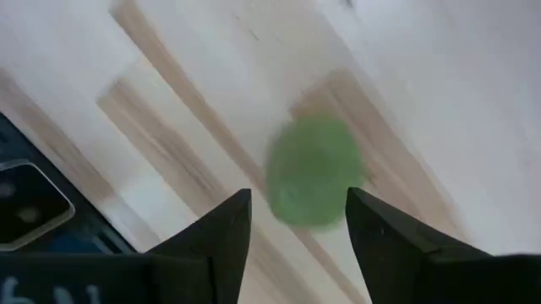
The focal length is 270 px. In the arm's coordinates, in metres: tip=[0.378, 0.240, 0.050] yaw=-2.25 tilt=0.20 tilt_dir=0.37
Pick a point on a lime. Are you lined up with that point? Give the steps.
Lime: pixel (314, 172)
Spot straight below the gripper: (308, 161)
Error right in the picture ≈ 0.003 m
Error up in the picture ≈ -0.007 m
Picture right, in the arm's axes = (cos(yaw), sin(yaw)) = (cos(-2.25), sin(-2.25)) = (-0.628, -0.778)
Picture up, in the arm's axes = (-sin(yaw), cos(yaw)) = (0.778, -0.628)
Move = error right · picture right + error up · picture up = 0.003 · (-0.628, -0.778) + (-0.007) · (0.778, -0.628) = (-0.007, 0.002) m
Target = tip + move = (0.378, 0.240) + (-0.007, 0.002) = (0.371, 0.242) m
Length of the move = √((-0.007)² + 0.002²) = 0.007 m
Lined up (within 0.02 m)? 0.007 < 0.02, so yes
